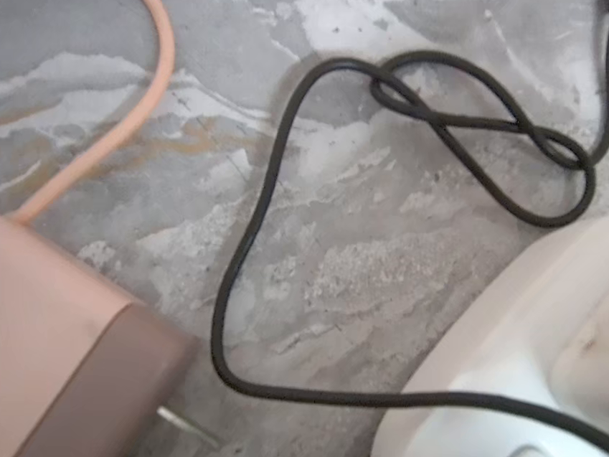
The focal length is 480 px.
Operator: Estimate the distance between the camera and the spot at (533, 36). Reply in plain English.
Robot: It's 142 mm away.
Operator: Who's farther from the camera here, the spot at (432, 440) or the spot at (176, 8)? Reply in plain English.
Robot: The farther one is the spot at (176, 8).
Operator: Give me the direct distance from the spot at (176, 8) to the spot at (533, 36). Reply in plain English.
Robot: It's about 100 mm.
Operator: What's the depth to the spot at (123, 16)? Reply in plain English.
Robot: 134 mm or so.
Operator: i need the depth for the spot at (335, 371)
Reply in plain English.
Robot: Looks like 121 mm.
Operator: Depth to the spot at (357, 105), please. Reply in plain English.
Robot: 134 mm from the camera.
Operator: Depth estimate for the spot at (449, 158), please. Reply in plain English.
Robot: Roughly 133 mm from the viewpoint.
